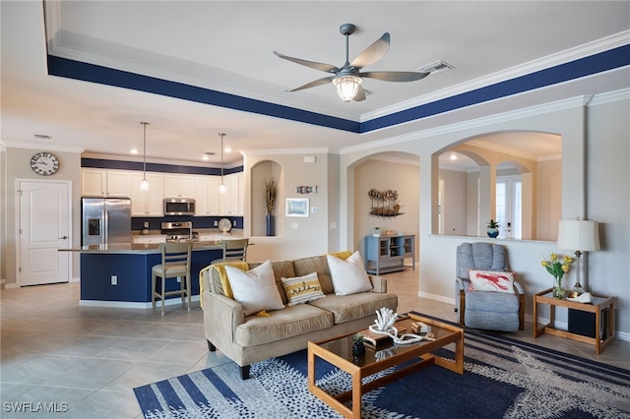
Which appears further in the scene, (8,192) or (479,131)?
(8,192)

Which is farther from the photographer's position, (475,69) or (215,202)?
(215,202)

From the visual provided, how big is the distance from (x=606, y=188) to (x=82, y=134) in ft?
23.6

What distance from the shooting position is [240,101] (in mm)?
4250

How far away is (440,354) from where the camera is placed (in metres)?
3.33

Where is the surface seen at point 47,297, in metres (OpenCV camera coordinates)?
(-4.19, 1.38, 5.47)

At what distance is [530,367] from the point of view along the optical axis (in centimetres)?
306

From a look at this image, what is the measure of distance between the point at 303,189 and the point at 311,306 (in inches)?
138

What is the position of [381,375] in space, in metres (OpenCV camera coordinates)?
(0.55, 1.38, 2.90)

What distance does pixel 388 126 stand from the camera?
5141 mm

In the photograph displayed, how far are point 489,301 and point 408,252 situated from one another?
404 cm

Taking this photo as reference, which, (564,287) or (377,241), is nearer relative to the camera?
(564,287)

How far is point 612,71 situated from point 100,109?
5.36 meters

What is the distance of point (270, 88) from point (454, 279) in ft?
12.1

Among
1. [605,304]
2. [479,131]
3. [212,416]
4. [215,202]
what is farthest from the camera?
[215,202]

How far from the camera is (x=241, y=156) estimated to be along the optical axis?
8055mm

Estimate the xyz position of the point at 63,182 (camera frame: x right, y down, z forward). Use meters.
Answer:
(-4.67, -0.50, 6.49)

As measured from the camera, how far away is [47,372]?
2.97 metres

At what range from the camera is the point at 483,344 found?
3.55 meters

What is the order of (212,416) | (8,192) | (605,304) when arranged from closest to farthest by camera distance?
1. (212,416)
2. (605,304)
3. (8,192)

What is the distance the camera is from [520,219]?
9156 mm

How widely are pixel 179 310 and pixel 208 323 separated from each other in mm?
1714

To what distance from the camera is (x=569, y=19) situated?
2.74 m
